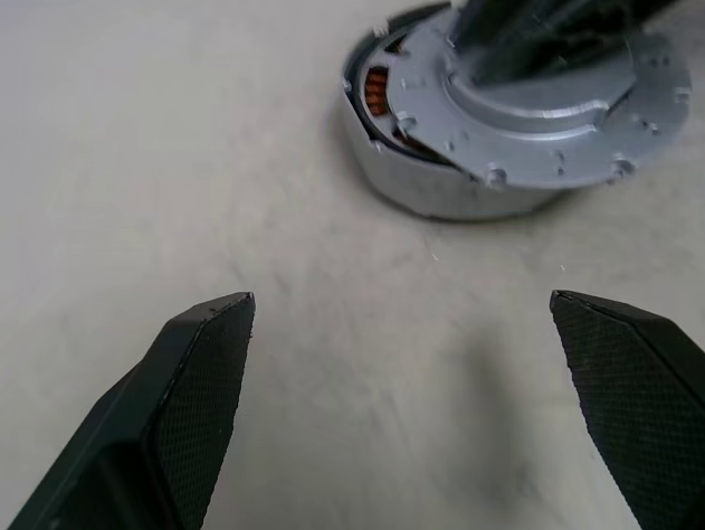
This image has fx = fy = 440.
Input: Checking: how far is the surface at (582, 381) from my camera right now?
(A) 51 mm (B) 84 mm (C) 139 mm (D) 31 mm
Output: (B)
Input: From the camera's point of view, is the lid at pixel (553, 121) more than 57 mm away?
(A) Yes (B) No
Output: (A)
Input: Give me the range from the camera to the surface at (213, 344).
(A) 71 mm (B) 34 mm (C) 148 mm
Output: (A)
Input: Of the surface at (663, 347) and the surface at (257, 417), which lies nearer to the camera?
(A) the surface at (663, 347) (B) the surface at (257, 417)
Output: (A)
